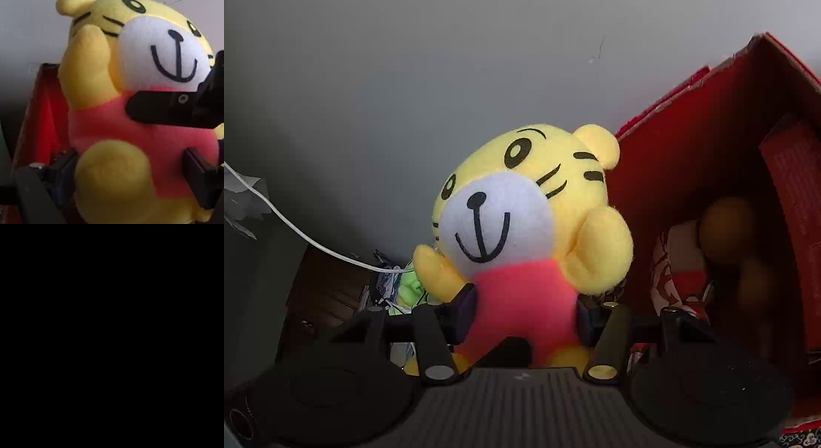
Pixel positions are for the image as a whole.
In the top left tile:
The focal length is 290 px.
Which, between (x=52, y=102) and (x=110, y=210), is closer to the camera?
(x=110, y=210)

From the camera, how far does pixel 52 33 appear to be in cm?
42.2

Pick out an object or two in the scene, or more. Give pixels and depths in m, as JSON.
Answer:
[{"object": "tiger plush", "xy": [142, 135], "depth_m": 0.146}]

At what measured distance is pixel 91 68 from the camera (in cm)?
15.0

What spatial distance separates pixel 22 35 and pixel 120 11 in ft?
1.017

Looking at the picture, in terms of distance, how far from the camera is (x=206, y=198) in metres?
0.107

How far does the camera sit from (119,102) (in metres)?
0.153

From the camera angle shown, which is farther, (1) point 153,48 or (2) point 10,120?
(2) point 10,120

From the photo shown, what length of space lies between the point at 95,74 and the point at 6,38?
0.341 metres

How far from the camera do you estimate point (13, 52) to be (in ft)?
1.475

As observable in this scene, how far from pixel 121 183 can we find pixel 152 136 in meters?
0.029

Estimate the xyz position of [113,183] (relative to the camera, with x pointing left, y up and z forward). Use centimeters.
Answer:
(0.0, -3.5, 13.4)

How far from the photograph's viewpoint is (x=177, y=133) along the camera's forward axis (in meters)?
0.146

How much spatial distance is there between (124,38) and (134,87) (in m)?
0.028

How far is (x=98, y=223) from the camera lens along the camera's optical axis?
13.9cm

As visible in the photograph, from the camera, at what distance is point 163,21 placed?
0.165 meters

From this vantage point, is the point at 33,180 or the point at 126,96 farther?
the point at 126,96

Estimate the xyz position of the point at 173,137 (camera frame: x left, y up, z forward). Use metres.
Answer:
(-0.032, -0.014, 0.146)
